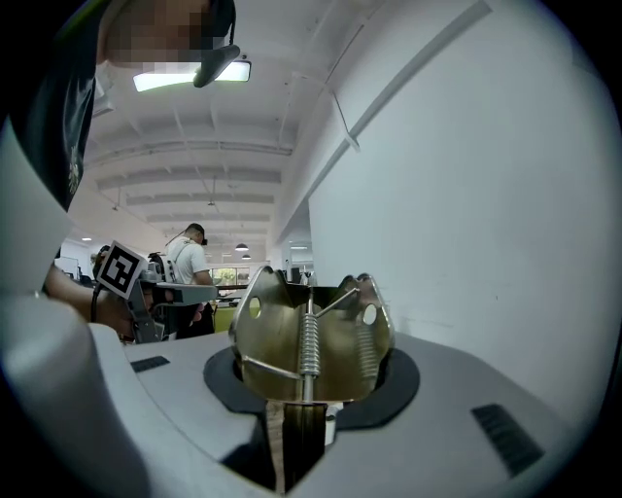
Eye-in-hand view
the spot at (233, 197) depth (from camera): 4.56 m
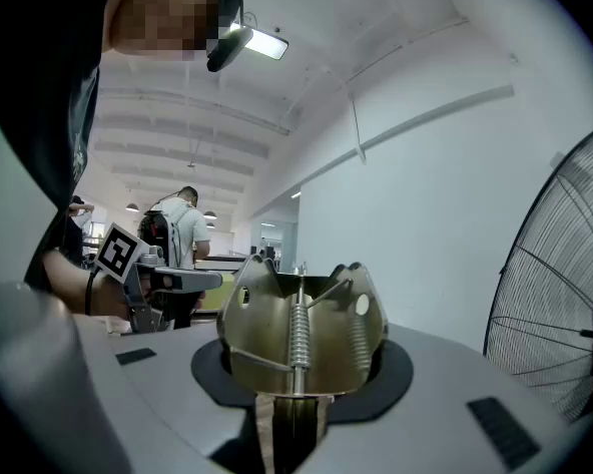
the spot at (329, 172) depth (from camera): 1.59 m
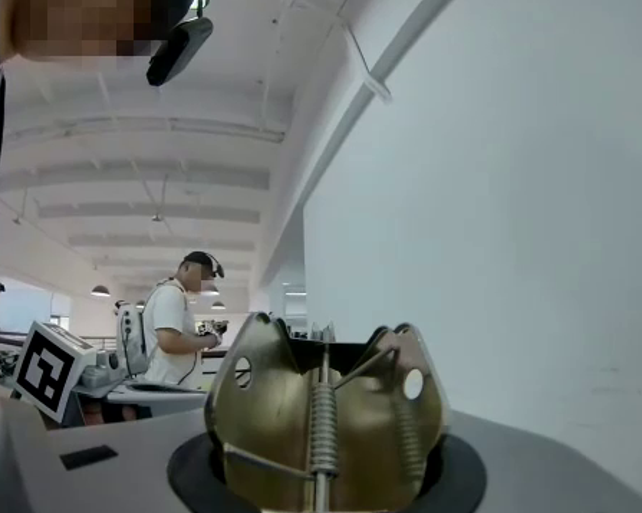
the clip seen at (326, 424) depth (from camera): 0.09 m
